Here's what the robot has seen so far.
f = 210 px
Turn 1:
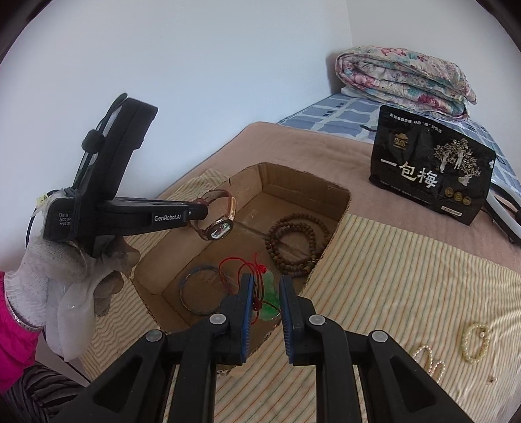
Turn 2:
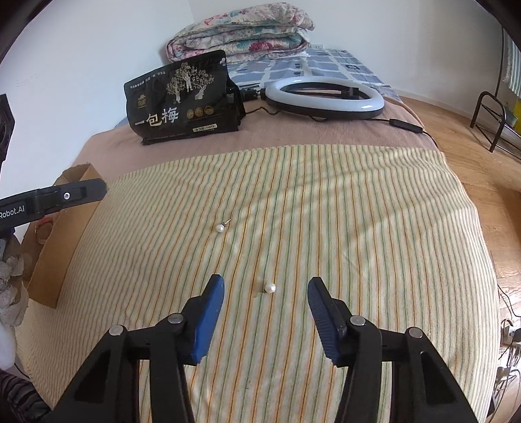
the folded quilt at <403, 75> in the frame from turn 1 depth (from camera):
647 millimetres
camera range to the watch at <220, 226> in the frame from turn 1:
219 millimetres
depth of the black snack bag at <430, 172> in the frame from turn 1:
262 millimetres
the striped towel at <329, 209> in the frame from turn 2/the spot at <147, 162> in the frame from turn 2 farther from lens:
the spot at <147, 162> in the frame from turn 2
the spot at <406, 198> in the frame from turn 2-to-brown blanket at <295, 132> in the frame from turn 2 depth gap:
116 millimetres
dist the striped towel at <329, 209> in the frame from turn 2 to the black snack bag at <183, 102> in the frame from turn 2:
306 millimetres
